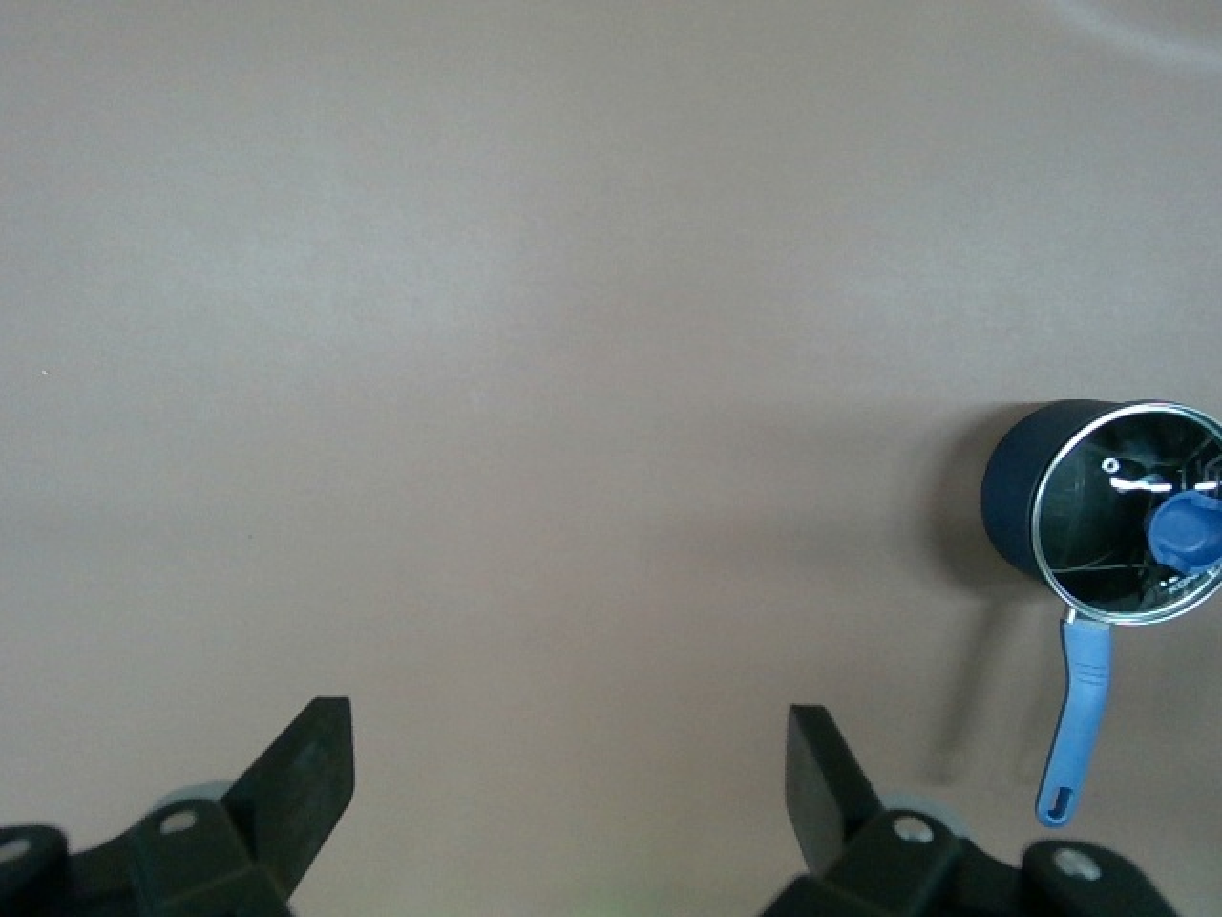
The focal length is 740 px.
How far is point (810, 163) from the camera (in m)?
0.589
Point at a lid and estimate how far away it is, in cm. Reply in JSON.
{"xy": [1131, 562], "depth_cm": 57.5}
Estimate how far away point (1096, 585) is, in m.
0.589
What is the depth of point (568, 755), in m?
0.665
